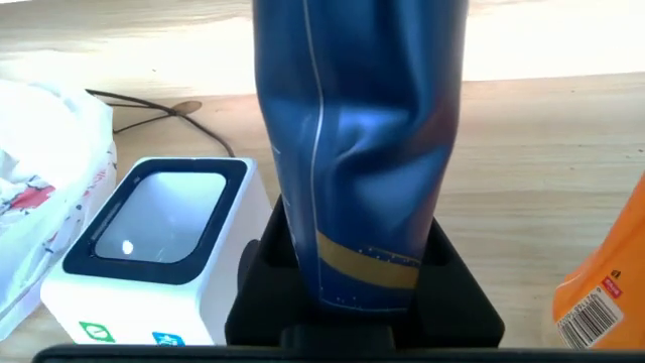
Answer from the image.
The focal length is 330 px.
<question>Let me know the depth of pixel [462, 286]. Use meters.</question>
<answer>around 0.075 m</answer>
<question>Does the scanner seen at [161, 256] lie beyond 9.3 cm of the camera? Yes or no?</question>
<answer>yes</answer>
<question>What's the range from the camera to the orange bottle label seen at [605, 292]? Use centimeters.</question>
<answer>around 13.9 cm</answer>
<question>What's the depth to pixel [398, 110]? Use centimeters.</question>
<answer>around 4.9 cm</answer>
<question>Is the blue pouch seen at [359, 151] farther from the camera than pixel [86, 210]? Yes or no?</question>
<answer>no</answer>
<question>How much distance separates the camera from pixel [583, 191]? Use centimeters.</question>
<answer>around 24.4 cm</answer>
